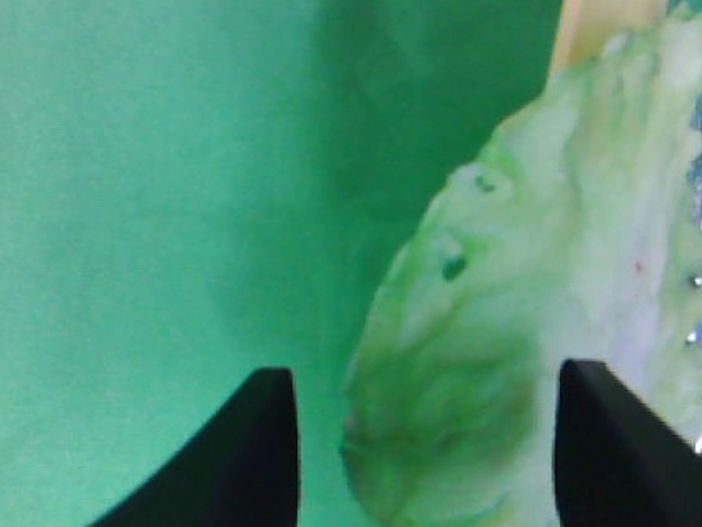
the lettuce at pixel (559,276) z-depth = 12.3 centimetres
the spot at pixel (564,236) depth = 12.0 centimetres
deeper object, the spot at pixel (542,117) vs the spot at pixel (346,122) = The spot at pixel (346,122)
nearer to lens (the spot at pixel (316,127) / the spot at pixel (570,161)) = The spot at pixel (570,161)
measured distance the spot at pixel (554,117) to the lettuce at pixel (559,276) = 2.6 centimetres
